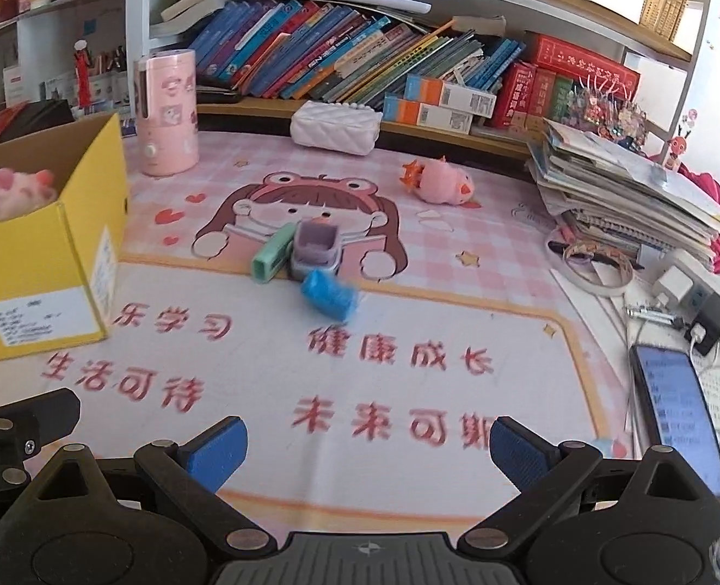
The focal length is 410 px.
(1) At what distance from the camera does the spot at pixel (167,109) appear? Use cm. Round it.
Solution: Approximately 43 centimeters.
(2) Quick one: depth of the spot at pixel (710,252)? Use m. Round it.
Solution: Approximately 0.39 meters.
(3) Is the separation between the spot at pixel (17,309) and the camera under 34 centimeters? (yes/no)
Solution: Yes.
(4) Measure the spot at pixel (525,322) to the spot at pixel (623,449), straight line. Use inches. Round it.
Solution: Approximately 6 inches.
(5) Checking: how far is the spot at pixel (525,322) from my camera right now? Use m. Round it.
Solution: Approximately 0.34 meters.
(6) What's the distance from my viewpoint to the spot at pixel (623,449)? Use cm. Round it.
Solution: Approximately 24 centimeters.
